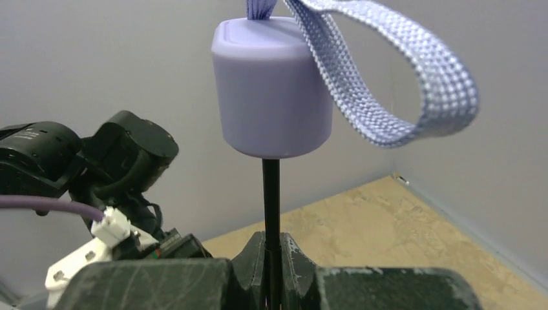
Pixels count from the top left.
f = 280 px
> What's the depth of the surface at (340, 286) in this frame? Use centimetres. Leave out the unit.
3.3
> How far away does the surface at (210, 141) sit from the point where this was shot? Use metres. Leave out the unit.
0.640
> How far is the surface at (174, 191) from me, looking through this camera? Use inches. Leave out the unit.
26.4
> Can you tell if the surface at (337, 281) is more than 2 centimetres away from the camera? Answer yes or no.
yes
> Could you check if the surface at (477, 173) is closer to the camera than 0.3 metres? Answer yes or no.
no
